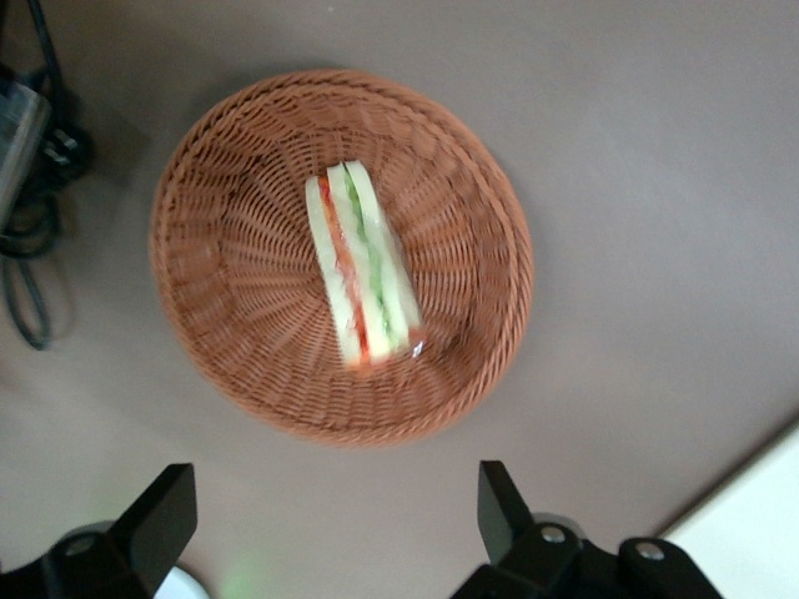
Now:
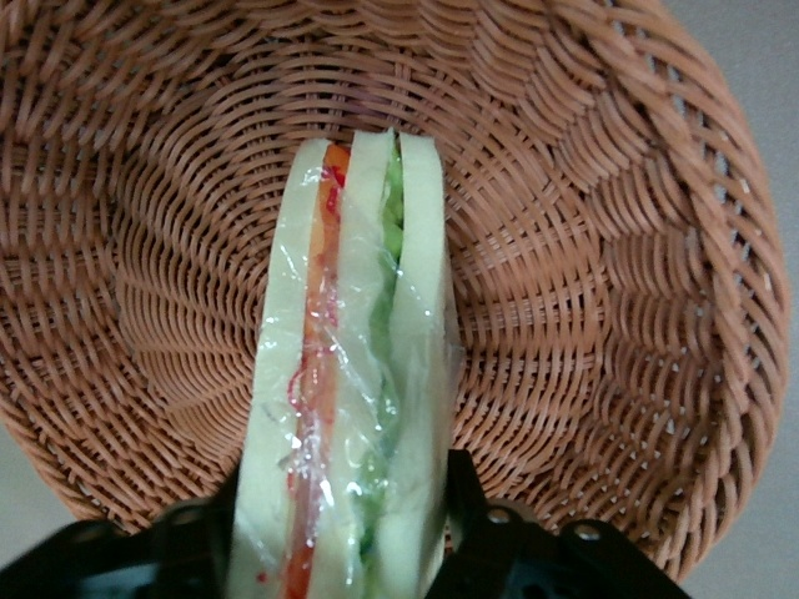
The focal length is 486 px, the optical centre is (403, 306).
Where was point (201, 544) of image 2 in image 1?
on the gripper
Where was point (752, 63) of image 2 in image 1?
[481, 87]
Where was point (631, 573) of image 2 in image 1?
on the gripper
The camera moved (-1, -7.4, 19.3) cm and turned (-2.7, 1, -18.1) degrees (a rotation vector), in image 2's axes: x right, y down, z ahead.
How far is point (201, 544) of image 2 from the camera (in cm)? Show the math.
Same point in image 1: it moves with the camera, so can't triangulate
Depth by eye ≈ 9.7 cm
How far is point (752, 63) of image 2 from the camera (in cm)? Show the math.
Same point in image 1: (481, 87)
Lens distortion: small
Corrected for the turn = (481, 87) rotated by (2.7, -1, 18.1) degrees = (543, 95)
Disparity in x = 543 − 752 = -209 px
Pixels from centre = 543 − 403 = 140 px
Depth = (focal length × move right − pixels from centre × move ahead) ÷ disparity = (486 × (-1) − 140 × 19.3) ÷ (-209) = (-486 − 2702) ÷ (-209) = -3188 ÷ (-209) = 15.3 cm
